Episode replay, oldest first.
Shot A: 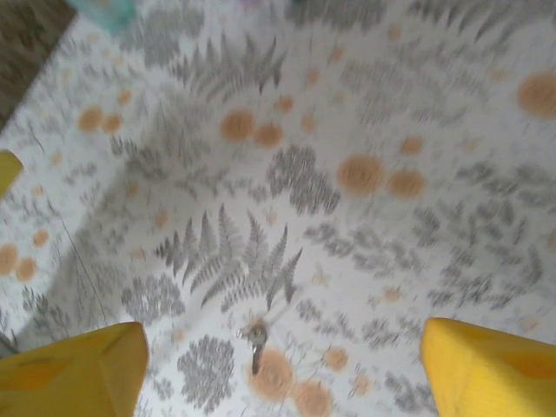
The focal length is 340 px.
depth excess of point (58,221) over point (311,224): 0.090 m
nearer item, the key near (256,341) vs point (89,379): point (89,379)
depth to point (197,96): 0.404 m
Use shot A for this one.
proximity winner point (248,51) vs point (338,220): point (338,220)
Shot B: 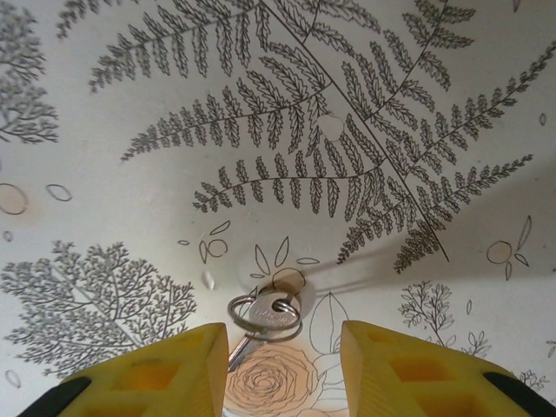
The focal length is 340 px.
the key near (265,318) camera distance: 0.108 m
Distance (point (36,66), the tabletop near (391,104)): 0.087 m
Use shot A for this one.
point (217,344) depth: 0.308 m
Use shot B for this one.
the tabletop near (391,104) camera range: 0.087 m
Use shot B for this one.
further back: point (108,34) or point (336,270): point (336,270)
